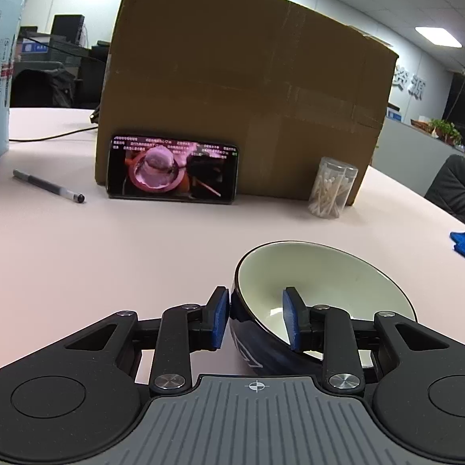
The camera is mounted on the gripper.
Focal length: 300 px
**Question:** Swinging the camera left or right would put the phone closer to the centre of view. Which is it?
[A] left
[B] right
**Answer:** A

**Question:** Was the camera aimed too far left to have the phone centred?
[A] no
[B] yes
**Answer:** A

